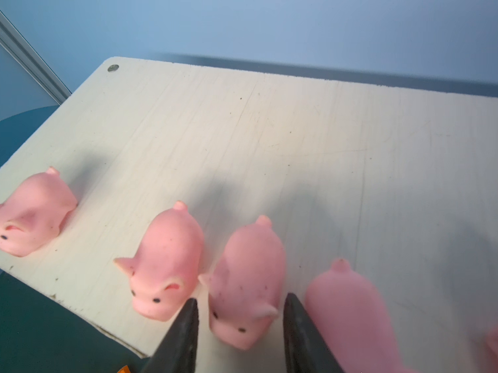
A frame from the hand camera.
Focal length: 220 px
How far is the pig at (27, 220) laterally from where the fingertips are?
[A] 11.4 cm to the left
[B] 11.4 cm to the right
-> A
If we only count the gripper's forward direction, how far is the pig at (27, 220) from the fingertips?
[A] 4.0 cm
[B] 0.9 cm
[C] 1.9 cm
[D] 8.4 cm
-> A
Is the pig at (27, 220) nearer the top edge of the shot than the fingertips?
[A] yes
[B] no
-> A
